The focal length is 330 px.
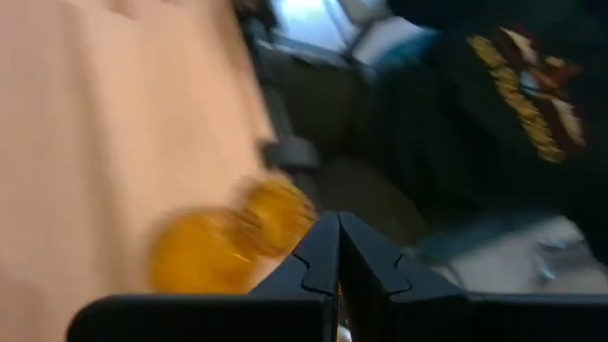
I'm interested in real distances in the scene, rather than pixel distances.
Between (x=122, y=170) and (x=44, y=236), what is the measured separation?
0.185 ft

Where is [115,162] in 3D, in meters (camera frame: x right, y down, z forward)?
(-0.122, -0.006, 0.216)

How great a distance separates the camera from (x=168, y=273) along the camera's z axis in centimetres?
20.0

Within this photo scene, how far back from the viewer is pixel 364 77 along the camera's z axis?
576 millimetres

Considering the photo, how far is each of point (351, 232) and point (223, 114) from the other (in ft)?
0.74

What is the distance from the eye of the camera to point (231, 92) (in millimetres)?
306

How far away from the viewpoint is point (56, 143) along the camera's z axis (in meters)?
0.20

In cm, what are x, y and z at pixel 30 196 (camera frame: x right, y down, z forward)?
(-14.9, 1.4, 18.0)

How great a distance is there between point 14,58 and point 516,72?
1.642 feet

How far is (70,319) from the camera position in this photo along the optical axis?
166 millimetres

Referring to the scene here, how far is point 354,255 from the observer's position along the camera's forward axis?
80 millimetres

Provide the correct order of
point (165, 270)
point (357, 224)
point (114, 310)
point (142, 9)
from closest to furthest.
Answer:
point (114, 310)
point (357, 224)
point (165, 270)
point (142, 9)

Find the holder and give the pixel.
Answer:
[200, 252]

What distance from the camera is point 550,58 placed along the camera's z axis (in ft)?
1.29

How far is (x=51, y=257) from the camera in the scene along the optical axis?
0.17m

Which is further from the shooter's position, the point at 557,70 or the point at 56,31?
the point at 557,70

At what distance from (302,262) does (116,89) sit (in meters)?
0.23

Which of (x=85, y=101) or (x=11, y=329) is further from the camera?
(x=85, y=101)
